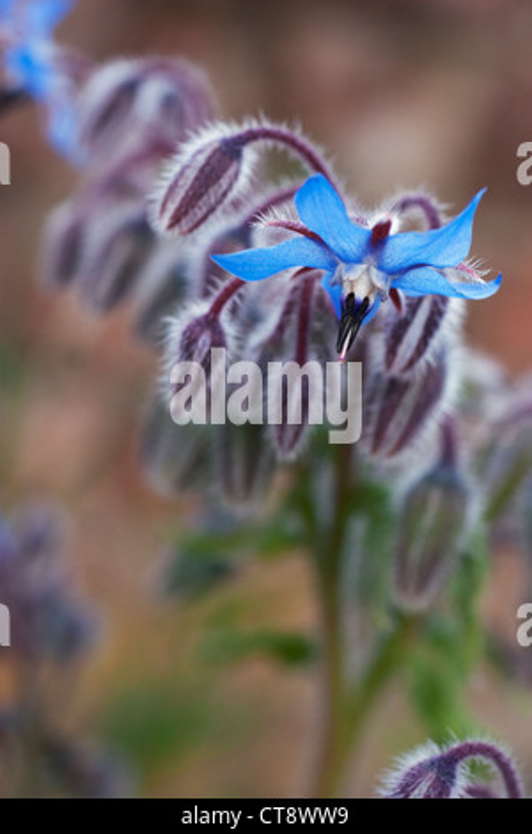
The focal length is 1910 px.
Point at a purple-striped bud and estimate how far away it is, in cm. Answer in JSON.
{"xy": [431, 531], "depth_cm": 19.0}
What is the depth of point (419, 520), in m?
0.191
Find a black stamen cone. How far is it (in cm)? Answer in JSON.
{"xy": [352, 322], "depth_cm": 15.9}
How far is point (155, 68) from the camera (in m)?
0.208
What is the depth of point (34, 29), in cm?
21.9
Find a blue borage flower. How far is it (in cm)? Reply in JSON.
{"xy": [366, 256], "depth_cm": 15.8}
